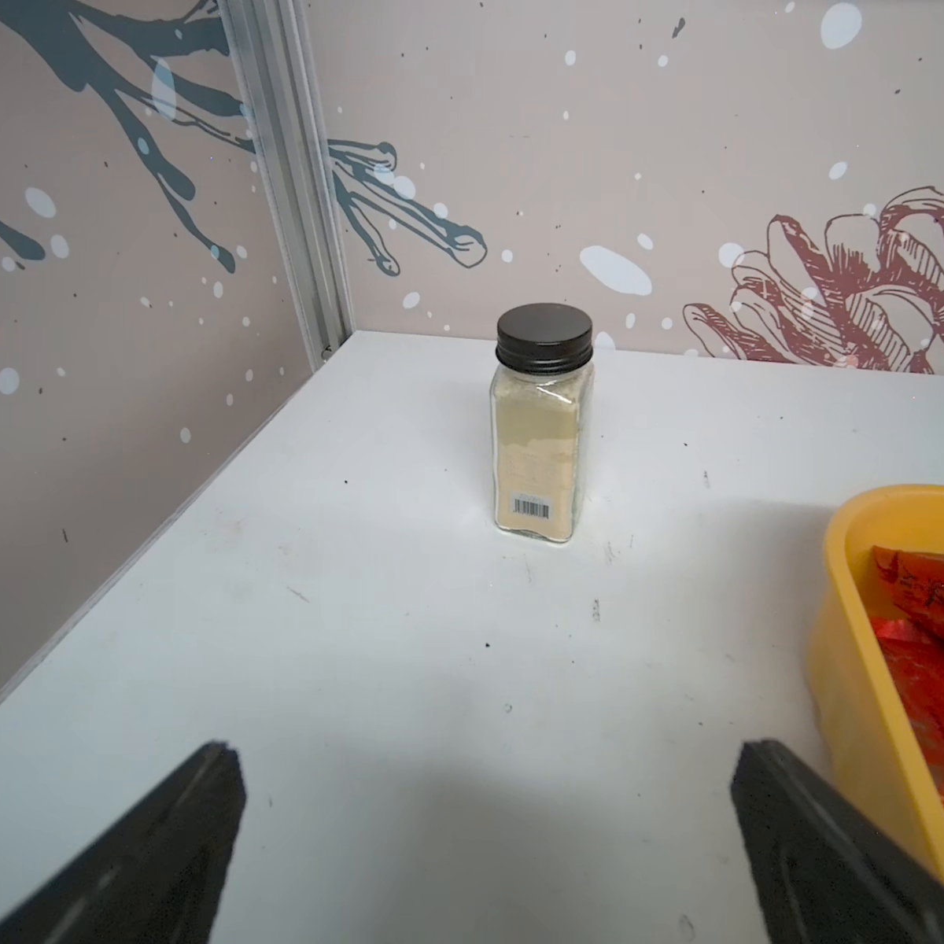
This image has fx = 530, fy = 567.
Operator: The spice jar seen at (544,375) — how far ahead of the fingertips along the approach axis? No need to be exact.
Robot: 15 cm ahead.
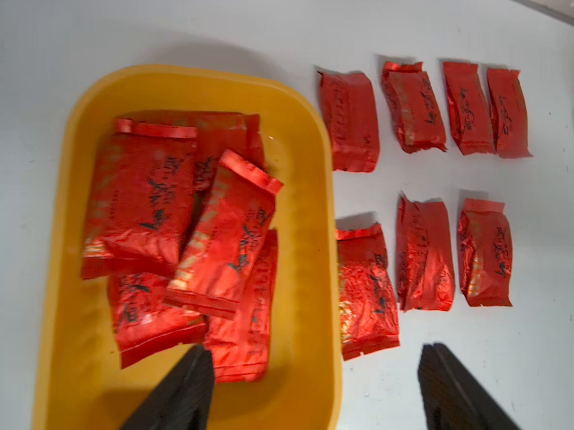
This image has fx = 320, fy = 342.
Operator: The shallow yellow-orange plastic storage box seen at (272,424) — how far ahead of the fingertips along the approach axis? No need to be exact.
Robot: 7 cm ahead.
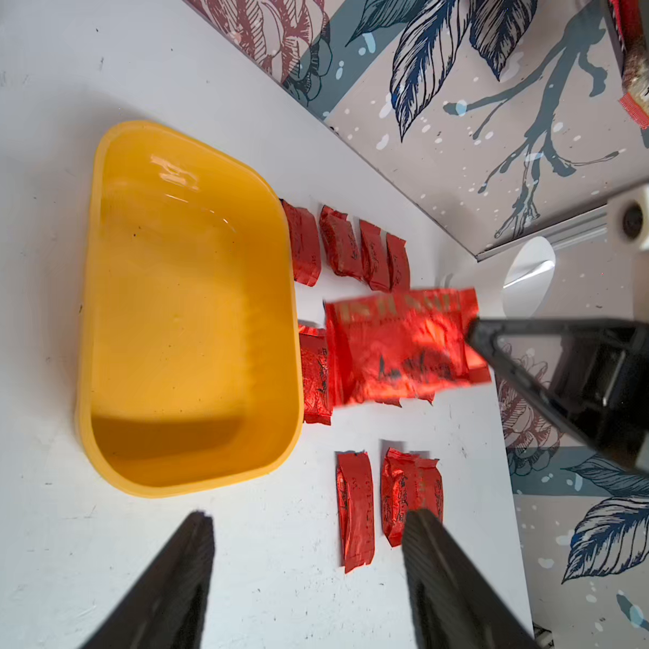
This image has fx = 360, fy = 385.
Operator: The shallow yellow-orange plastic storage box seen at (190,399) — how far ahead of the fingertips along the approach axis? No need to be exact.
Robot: 18 cm ahead.
